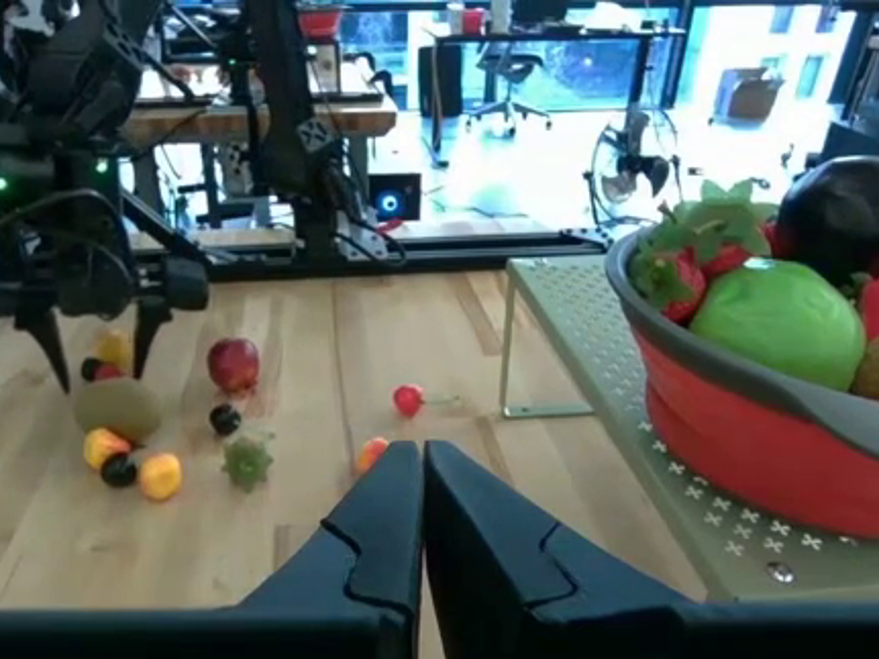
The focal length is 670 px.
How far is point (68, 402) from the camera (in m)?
0.582
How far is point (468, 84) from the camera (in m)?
3.554
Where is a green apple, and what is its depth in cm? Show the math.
Pixel: (773, 323)
Edges: (711, 285), (863, 348)
Size in the image = sqrt((863 - 711)^2 + (348 - 285)^2) = 165 px
True size: about 6.1 cm
Distance from the camera = focal length * true size / size in the image = 670 * 6.1 / 165 = 24.8 cm
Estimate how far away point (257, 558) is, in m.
0.428
